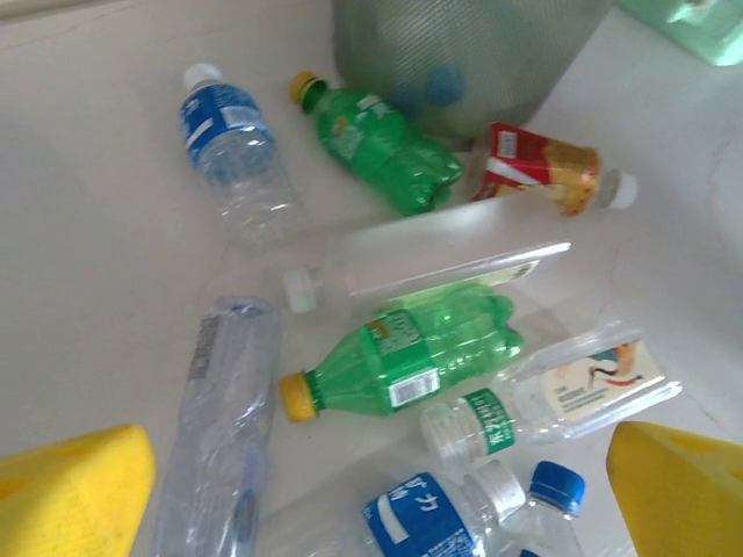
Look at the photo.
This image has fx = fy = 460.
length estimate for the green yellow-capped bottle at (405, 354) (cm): 14.0
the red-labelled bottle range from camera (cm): 34.6
